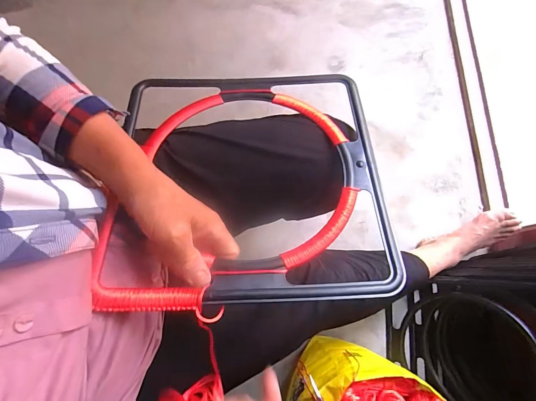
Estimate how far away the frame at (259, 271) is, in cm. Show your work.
Edge pixels: (91, 269), (407, 271)
Physical size: about 38.9 cm
Size in pixels = sqrt((407 - 91)^2 + (271 - 269)^2) = 316 px
Focal length: about 300 px
Distance = focal length * physical size / size in pixels = 300 * 38.9 / 316 = 36.9 cm
